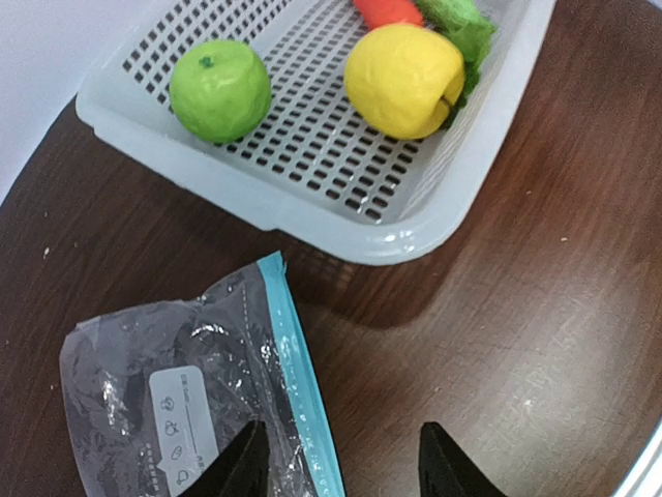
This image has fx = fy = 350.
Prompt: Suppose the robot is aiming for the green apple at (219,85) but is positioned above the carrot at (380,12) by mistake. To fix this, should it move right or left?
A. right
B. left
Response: B. left

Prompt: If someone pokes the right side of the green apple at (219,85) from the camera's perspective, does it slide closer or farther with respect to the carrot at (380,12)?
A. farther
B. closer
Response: A. farther

